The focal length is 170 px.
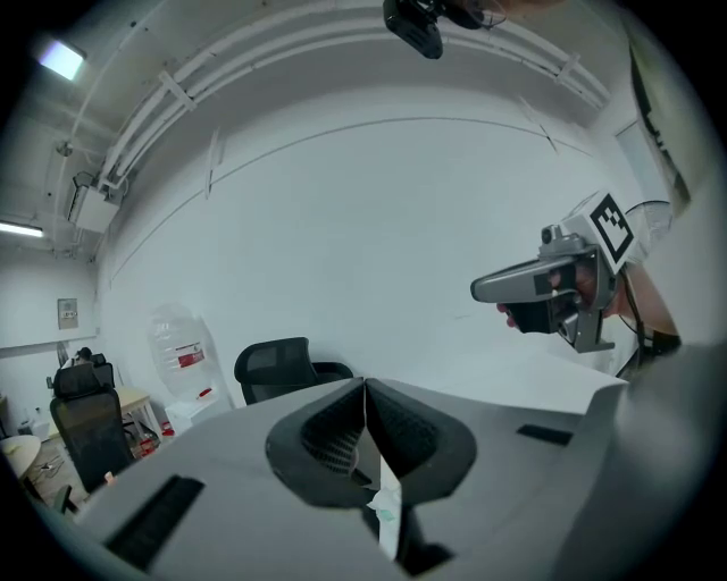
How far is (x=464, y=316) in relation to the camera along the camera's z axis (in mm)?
688

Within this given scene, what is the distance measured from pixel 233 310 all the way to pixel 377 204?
91.7 centimetres

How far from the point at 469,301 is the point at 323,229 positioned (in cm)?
73.4

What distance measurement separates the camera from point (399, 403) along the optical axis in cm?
7.3

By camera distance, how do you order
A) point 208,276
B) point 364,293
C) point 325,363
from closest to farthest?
point 325,363 < point 364,293 < point 208,276

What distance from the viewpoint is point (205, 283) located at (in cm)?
82.2

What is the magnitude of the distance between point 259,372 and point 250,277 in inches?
18.81

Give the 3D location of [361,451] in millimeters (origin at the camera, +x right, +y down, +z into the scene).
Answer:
(-10, 807, 681)

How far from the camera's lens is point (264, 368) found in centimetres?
57.6

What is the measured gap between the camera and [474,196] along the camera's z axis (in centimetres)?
68.9

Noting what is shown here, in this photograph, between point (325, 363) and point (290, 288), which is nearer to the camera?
point (325, 363)

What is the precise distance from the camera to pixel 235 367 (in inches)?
21.89

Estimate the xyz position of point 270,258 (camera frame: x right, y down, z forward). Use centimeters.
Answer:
(-45.6, -16.5, 77.6)

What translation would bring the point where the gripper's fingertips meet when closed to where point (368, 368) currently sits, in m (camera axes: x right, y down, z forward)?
(0.013, 0.287, 0.611)

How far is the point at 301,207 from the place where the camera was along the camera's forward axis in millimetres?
764

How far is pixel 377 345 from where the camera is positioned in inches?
28.35

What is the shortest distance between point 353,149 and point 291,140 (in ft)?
1.369

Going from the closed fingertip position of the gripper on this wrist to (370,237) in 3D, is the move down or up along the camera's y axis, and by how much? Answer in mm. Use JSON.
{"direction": "up", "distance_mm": 290}

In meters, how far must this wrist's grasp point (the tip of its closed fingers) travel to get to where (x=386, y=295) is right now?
0.619

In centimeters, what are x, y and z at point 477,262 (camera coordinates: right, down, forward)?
(51.4, -13.1, 68.7)

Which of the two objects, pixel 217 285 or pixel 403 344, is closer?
pixel 403 344

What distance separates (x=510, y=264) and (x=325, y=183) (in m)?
0.983

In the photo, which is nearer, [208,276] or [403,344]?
[403,344]

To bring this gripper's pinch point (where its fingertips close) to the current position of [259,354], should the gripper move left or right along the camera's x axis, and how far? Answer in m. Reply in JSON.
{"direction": "left", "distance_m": 0.426}

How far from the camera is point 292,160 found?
0.777 metres

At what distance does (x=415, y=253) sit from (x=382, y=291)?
0.709ft

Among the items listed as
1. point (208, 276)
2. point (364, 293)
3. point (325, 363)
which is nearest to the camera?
point (325, 363)
